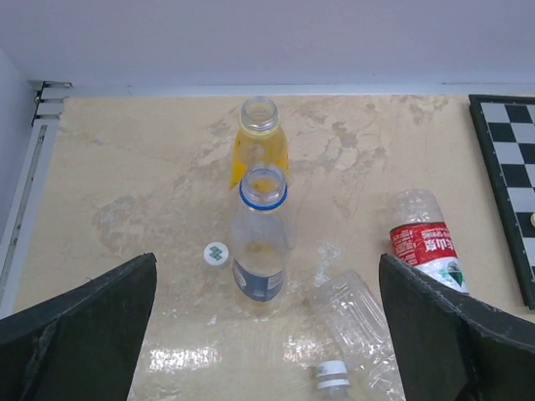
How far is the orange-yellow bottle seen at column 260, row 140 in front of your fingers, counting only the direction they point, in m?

Estimated 0.145 metres.

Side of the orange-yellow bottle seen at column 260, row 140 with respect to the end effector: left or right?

It's left for the orange-yellow bottle seen at column 260, row 140.

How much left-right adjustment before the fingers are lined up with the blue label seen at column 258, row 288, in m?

0.016 metres to the left, approximately.

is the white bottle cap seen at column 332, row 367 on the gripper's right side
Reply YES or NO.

YES.

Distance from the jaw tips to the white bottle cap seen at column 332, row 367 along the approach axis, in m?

0.043 metres more.

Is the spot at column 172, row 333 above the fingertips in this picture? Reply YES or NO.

NO.

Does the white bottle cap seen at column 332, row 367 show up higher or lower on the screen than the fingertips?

In the shot, the white bottle cap seen at column 332, row 367 appears lower than the fingertips.

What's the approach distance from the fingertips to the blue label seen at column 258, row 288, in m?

About 0.081 metres, forward only.

